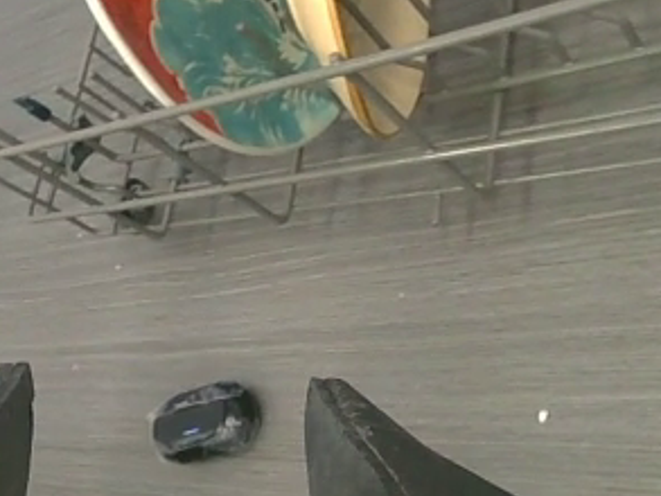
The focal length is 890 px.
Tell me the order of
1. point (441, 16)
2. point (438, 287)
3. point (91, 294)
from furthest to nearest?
point (91, 294)
point (441, 16)
point (438, 287)

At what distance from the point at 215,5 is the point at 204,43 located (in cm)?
2.5

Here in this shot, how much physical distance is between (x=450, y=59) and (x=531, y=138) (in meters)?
0.090

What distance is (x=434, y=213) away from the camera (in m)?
0.461

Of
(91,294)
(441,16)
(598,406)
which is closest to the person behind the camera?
(598,406)

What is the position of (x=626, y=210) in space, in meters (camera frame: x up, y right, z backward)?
(0.015, 0.127, -0.413)

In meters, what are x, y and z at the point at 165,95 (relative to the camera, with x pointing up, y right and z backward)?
(0.061, -0.066, -0.352)

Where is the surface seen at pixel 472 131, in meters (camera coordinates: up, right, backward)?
(0.058, 0.069, -0.467)

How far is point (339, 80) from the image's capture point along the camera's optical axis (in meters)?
0.338

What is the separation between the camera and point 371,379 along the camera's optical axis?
17.59 inches

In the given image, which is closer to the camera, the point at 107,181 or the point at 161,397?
the point at 161,397

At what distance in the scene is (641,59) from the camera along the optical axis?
1.419 feet

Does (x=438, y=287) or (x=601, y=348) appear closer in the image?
(x=601, y=348)

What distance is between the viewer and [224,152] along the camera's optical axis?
559 mm

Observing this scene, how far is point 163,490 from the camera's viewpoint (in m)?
0.489

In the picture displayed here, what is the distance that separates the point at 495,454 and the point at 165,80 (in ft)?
0.706

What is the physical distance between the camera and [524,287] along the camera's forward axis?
0.424 m

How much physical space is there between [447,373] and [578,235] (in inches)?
3.35

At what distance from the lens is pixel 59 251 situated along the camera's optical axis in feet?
2.036

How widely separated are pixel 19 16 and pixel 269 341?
46.0cm

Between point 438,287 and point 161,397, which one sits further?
point 161,397

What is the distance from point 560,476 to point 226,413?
0.168 meters

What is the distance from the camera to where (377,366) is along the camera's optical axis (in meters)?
0.449
